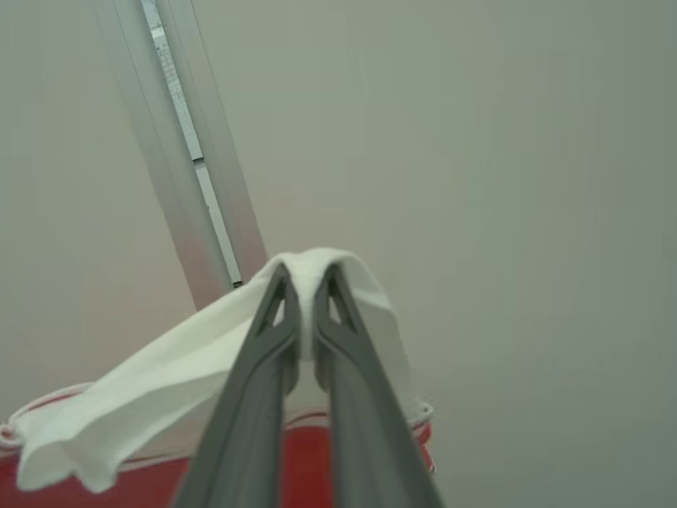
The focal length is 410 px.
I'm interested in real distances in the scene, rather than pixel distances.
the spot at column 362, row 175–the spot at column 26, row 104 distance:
31.9 cm
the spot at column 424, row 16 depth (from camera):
34.0 cm
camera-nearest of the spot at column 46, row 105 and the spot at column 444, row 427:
The spot at column 46, row 105
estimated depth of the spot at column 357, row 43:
34.3 cm
